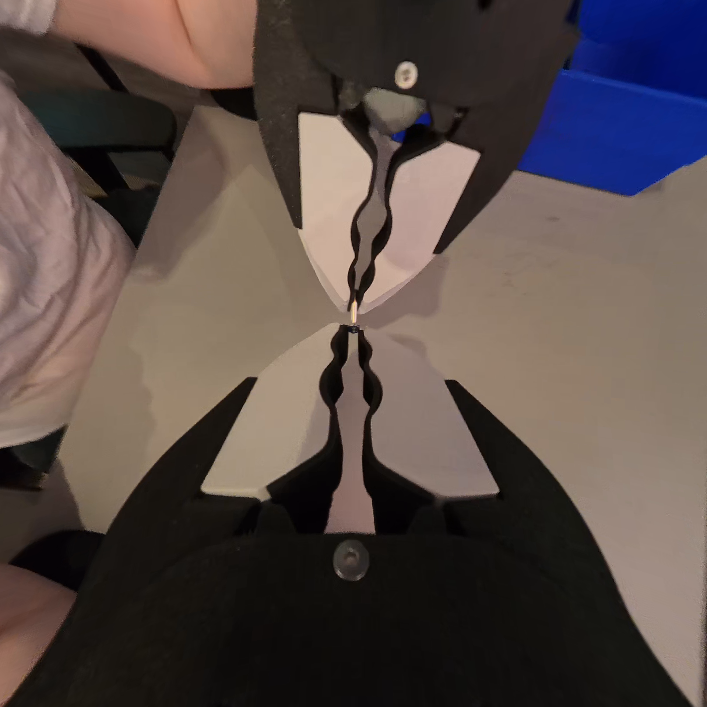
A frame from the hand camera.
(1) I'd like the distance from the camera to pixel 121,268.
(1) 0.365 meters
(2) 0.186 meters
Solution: (1)
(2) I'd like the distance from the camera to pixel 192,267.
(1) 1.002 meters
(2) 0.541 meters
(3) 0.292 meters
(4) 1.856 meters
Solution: (3)
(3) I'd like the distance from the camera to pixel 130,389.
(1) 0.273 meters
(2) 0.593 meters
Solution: (1)
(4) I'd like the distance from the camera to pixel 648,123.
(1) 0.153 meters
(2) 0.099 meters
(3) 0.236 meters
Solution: (3)
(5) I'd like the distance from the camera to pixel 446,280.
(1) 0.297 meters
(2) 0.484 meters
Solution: (1)
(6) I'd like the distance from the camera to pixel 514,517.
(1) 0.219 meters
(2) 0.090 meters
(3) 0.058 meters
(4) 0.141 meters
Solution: (3)
